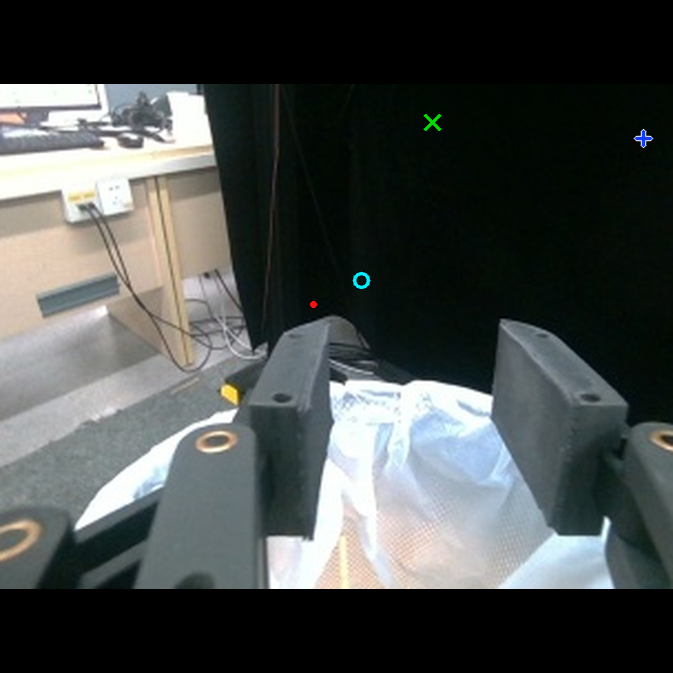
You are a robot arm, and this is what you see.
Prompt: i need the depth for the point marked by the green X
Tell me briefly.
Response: Around 106.9cm.

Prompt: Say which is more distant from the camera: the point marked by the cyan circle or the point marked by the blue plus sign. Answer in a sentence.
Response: I'd go with the point marked by the cyan circle.

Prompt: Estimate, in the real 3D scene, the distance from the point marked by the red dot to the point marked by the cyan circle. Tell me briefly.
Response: Close to 19.3cm.

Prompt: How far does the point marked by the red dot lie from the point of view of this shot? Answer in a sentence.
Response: That's 149.7cm.

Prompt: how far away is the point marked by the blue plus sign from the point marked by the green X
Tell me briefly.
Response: roughly 44.1cm

